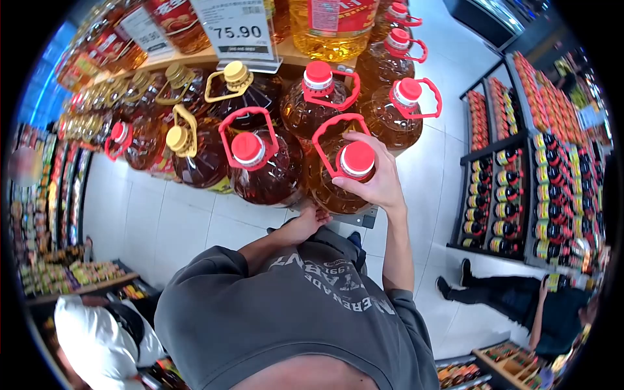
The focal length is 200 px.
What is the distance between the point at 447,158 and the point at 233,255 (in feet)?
6.06

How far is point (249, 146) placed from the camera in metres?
0.26

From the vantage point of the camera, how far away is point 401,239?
1.084ft

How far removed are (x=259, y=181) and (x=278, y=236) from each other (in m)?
0.13

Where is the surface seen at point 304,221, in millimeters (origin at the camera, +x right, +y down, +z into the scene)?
(-21, 49, 463)

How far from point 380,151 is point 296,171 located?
169mm

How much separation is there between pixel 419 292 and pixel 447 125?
157.7 cm

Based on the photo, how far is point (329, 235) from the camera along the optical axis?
57.1cm

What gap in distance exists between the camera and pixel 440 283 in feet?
4.51

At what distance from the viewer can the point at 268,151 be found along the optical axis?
0.30 meters

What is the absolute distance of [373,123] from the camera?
366 millimetres

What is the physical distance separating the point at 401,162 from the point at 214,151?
54.66 inches

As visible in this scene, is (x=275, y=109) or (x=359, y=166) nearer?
(x=359, y=166)

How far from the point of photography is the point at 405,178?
4.713ft

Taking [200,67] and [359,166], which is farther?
[200,67]

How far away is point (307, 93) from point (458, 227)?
5.552ft

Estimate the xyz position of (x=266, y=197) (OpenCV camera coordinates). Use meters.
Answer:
(-0.098, -0.006, 0.412)

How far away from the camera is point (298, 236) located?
0.45 m

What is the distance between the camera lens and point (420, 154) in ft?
4.83

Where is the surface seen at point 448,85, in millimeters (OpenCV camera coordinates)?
(1565, -1333, 1628)
